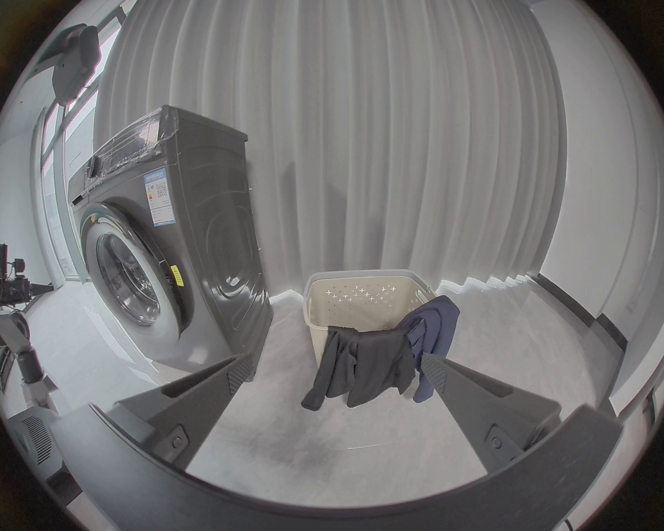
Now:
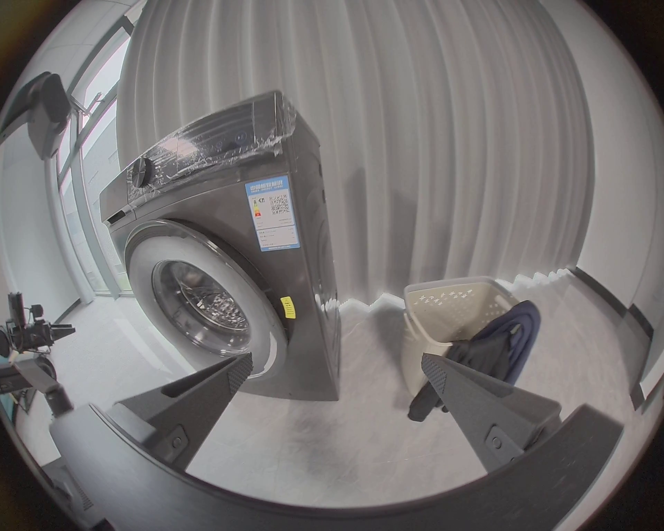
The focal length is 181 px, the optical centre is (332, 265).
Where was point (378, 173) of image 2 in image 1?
[312, 167]
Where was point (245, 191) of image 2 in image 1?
[143, 181]
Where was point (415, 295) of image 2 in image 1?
[323, 283]
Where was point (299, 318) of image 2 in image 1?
[187, 286]
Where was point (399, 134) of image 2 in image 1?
[334, 130]
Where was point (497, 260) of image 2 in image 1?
[441, 260]
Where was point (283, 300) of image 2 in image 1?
[172, 268]
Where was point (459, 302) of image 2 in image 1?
[378, 295]
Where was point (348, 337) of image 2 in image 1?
[277, 325]
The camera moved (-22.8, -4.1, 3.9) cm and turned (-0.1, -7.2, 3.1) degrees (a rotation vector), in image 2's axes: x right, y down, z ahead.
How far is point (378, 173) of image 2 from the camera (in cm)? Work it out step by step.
Match in image 1: (312, 167)
Lens distortion: too large to triangulate
Depth by eye ≈ 74.4 cm
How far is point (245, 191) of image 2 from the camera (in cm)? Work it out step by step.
Match in image 1: (143, 181)
Lens distortion: too large to triangulate
Depth by eye ≈ 24.6 cm
